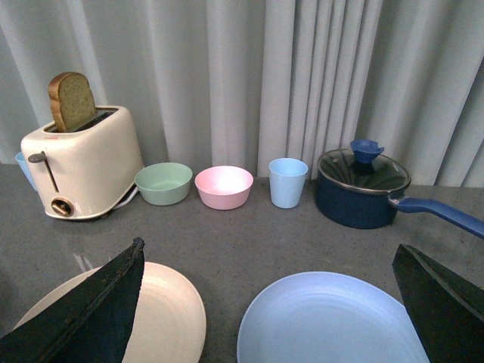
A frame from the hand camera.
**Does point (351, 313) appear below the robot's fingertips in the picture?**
yes

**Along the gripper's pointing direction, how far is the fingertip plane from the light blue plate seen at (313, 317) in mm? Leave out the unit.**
174

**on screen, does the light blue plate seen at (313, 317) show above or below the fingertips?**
below

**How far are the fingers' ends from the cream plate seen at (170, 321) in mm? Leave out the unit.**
329

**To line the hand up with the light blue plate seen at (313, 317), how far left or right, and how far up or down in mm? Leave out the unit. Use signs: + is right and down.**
+83, +271

